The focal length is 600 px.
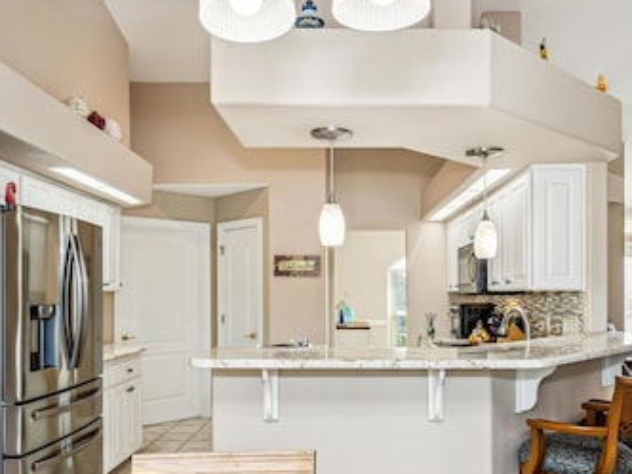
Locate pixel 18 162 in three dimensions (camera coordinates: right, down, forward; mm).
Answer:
(-1774, -428, 3781)

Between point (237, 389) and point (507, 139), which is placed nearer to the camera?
point (237, 389)

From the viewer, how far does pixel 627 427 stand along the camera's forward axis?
2110mm

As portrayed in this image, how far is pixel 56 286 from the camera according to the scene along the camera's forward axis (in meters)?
3.05

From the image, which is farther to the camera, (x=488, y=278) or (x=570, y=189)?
(x=488, y=278)

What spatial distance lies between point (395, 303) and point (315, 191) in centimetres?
452

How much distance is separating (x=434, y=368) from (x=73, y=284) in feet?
6.46

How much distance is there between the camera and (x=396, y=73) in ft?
8.64

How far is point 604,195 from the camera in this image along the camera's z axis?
3.87m

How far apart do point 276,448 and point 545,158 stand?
2354mm

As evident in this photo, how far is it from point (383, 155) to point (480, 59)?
161 inches

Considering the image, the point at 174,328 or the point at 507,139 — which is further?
the point at 174,328

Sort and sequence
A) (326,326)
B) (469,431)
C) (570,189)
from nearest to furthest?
(469,431) → (570,189) → (326,326)

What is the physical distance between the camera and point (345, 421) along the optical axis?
7.94 ft

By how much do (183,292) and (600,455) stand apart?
4.92 meters

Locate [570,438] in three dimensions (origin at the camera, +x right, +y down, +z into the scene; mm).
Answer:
(1004, 796, 2268)

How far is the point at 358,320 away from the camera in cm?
970

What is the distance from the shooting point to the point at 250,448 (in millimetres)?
2405

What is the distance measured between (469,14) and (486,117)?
19.1 inches

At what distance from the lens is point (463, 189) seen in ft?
15.5

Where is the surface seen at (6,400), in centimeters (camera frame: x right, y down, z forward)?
(-139, 75, 275)

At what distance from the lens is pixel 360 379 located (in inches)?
95.2

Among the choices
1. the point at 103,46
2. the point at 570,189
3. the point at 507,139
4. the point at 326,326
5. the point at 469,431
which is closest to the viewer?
the point at 469,431
